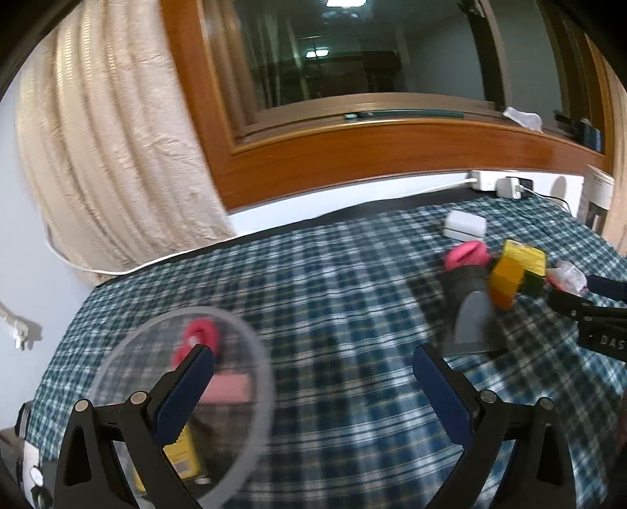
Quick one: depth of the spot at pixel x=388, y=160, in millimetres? 394 millimetres
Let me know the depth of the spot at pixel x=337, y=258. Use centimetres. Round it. 32 centimetres
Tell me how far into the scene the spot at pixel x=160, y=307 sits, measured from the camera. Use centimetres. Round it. 32 centimetres
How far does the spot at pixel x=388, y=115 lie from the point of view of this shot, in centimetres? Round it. 38 centimetres
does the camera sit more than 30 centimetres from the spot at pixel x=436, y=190 yes
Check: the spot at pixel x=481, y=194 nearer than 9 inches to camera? no
